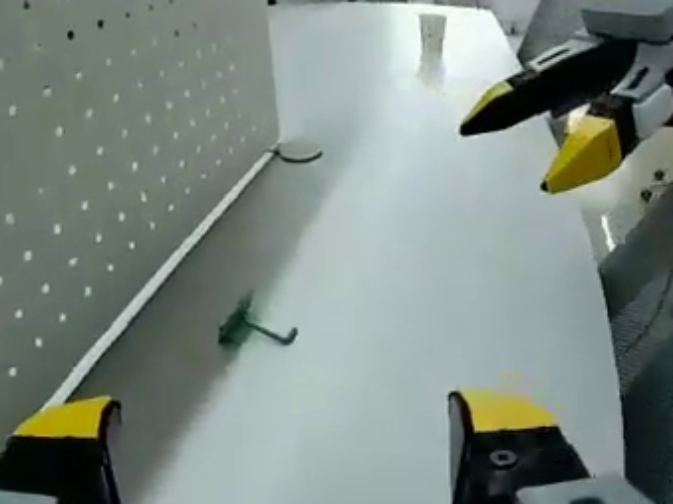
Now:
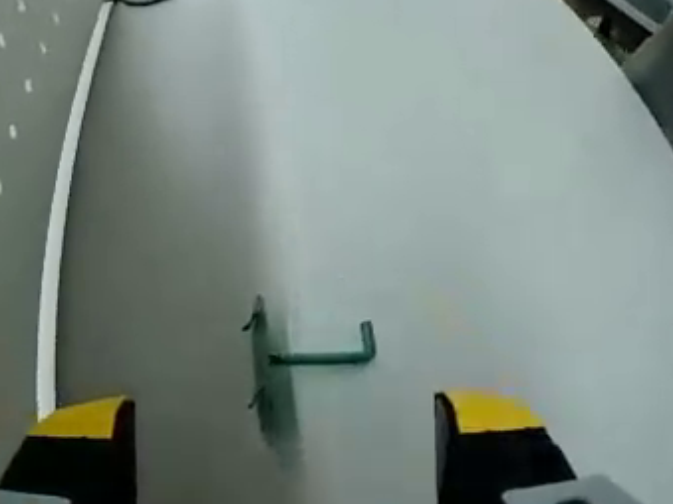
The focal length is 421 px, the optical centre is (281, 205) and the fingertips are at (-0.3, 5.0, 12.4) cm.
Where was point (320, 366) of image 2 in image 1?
[264, 334]
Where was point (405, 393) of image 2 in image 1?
[297, 365]
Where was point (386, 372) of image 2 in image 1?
[297, 352]
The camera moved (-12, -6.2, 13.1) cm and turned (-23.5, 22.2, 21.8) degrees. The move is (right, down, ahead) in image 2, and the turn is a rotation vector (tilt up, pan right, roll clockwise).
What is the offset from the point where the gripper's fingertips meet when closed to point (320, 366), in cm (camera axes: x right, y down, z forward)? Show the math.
In image 1: (264, 334)
Lens distortion: small
With the camera's turn undone = (264, 334) rotated by (23.5, -22.2, -21.8) degrees = (115, 192)
Shift in x = 115 − 320 = -205 px
Pixels from centre = 115 − 281 = -166 px
Depth = (focal length × move right − pixels from centre × move ahead) / shift = (421 × (-12) − (-166) × 13.1) / (-205) = (-5052 − (-2174.6)) / (-205) = -2877.4 / (-205) = 14.0 cm
Right of the camera ≈ 1.4 cm
Down from the camera ≈ 5.7 cm
From the fingertips = (right, down, depth) − fingertips = (1.4, 5.7, 14.0) − (-0.3, 5.0, 12.4) = (1.7, 0.7, 1.6) cm
Between the fingers? no
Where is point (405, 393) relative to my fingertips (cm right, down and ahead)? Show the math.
In image 1: (297, 365)
Lens distortion: large, but it mostly cancels out here
With the camera's turn undone = (297, 365) rotated by (23.5, -22.2, -21.8) degrees = (160, 204)
Shift in x = 160 − 405 = -245 px
Pixels from centre = 160 − 281 = -121 px
Depth = (focal length × move right − pixels from centre × move ahead) / shift = (421 × (-12) − (-121) × 13.1) / (-245) = (-5052 − (-1585.1)) / (-245) = -3466.9 / (-245) = 14.2 cm
Right of the camera ≈ 4.6 cm
Down from the camera ≈ 7.0 cm
From the fingertips = (right, down, depth) − fingertips = (4.6, 7.0, 14.2) − (-0.3, 5.0, 12.4) = (4.9, 2.0, 1.8) cm
Between the fingers? no
